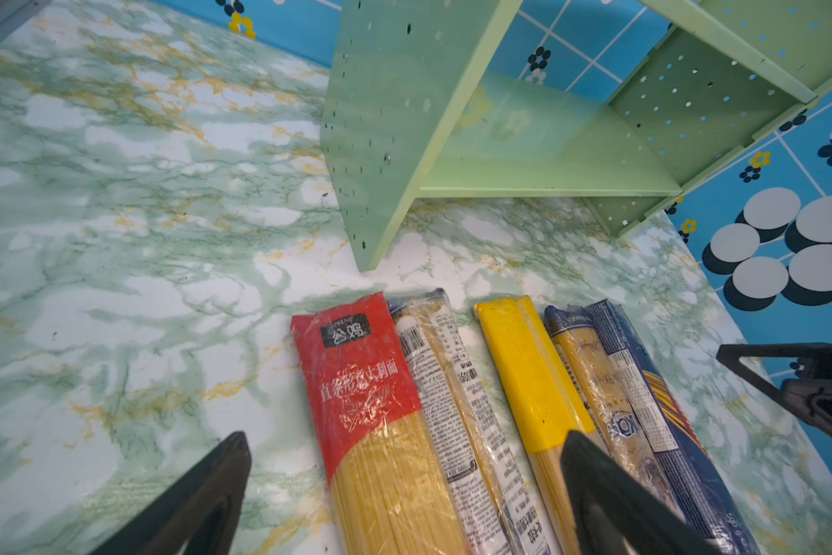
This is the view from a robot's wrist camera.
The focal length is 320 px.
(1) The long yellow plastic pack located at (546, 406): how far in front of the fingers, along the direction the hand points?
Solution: about 6.5 inches
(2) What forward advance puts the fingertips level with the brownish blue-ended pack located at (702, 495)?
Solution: about 4.8 inches
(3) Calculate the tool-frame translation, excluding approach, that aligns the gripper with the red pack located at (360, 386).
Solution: 1.2 inches to the left and 4.3 inches down
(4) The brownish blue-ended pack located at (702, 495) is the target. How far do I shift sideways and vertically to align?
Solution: 11.7 inches to the right and 9.5 inches down
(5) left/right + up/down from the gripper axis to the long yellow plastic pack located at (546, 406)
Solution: 5.9 inches to the right and 6.8 inches down
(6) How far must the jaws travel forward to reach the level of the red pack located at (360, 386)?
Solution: about 5.1 inches
